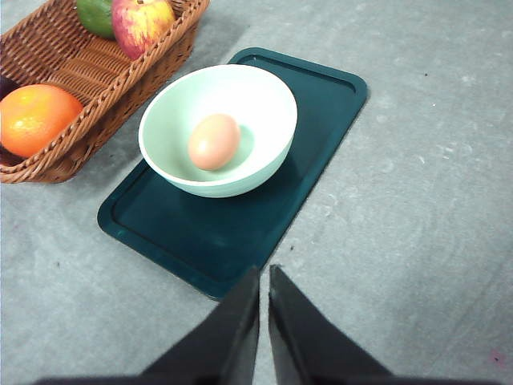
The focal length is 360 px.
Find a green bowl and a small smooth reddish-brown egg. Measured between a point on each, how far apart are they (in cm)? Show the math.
Green bowl: at (246, 92), depth ≈ 33.9 cm
Small smooth reddish-brown egg: at (214, 139), depth ≈ 32.2 cm
Offset in the image plane ≈ 5.4 cm
Depth offset = 33.9 - 32.2 = 1.7 cm
Total distance = √(offset in the image plane² + depth offset²) = √(5.4² + 1.7²) = 5.7 cm
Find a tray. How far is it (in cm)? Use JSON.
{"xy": [207, 240], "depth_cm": 31.2}
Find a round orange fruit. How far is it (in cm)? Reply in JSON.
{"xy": [36, 111], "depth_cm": 32.8}
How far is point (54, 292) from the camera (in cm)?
30.7
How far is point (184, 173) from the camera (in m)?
0.32
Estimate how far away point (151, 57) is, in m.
0.36
